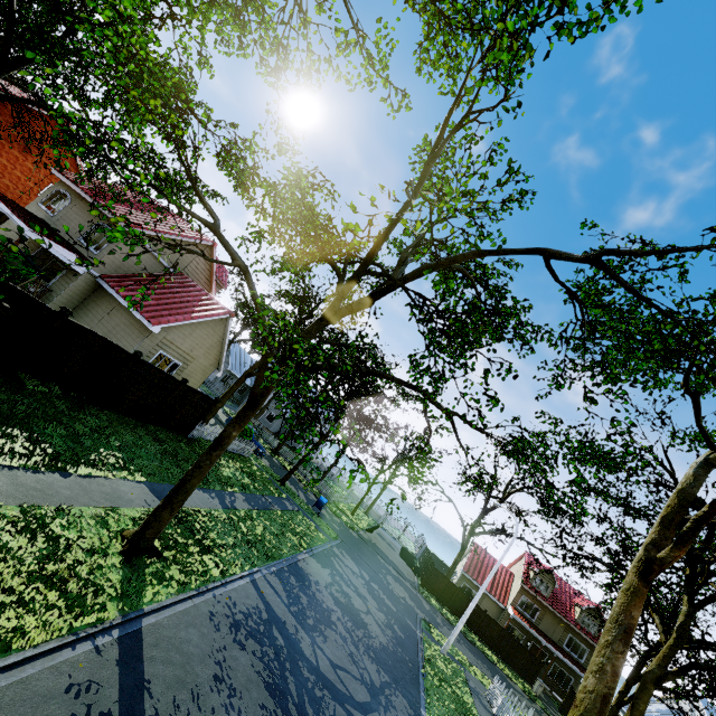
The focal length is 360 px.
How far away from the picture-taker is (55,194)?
2247 centimetres

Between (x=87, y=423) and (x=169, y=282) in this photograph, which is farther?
(x=169, y=282)

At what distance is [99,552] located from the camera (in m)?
7.40

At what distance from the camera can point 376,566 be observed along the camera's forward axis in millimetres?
27047

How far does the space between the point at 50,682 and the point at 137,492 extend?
20.0 ft

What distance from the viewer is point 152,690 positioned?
18.9 ft

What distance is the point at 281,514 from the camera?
1975 cm

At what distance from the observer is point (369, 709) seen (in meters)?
9.84

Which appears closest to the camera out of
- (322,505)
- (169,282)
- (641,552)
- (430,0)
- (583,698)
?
(430,0)

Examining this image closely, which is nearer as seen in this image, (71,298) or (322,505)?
(71,298)

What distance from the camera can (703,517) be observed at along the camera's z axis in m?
15.3

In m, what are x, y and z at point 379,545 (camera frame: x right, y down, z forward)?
(2.30, 19.79, 37.81)

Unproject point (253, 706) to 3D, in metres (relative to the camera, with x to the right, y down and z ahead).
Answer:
(-2.04, 6.80, 6.98)

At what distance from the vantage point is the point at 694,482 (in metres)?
17.2

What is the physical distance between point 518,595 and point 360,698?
3533cm

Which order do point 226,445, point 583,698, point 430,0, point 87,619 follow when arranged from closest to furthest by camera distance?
point 87,619 → point 226,445 → point 430,0 → point 583,698

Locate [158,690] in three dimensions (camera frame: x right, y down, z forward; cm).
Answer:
(-326, 543, 584)

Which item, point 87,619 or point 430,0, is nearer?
point 87,619

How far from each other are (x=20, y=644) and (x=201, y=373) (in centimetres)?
1887

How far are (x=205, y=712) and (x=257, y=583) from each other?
544 cm

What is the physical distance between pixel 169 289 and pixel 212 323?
328 cm

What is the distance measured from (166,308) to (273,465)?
18.1 metres

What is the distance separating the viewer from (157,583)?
798 cm
